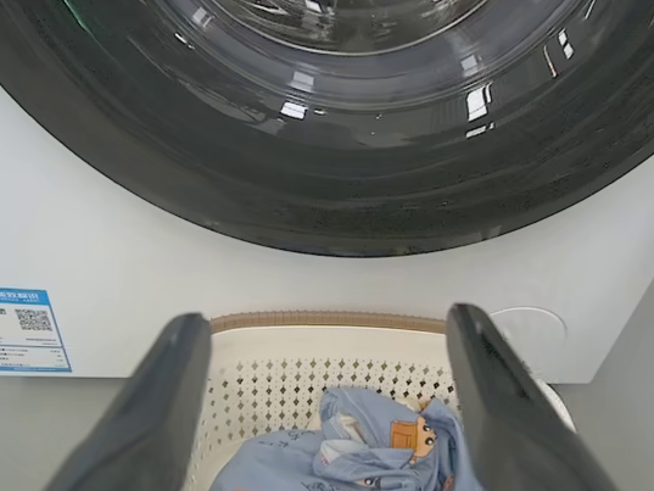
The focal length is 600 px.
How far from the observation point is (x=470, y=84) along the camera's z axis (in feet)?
1.270

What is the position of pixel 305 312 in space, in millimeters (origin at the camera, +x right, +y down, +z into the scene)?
(-18, 56, 498)

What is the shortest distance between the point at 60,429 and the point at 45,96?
0.318 metres

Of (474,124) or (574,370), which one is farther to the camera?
(574,370)

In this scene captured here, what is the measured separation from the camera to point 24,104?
1.148 ft

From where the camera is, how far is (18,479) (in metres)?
0.498

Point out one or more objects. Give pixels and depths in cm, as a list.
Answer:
- washing machine door (348,183): 39.0 cm

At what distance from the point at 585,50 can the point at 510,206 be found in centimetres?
10.7

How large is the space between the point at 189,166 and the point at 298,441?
234 millimetres

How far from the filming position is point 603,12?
339 mm

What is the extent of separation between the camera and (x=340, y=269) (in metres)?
0.490

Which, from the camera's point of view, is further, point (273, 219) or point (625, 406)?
point (625, 406)

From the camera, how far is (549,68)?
363 mm

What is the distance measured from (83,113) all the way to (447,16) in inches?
9.39

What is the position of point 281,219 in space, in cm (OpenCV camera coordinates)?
(-3.1, -1.6, 40.6)

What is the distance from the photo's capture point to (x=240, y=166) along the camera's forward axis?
38.0cm

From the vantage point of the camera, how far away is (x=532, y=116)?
36.8cm

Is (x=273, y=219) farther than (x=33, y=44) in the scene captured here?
Yes
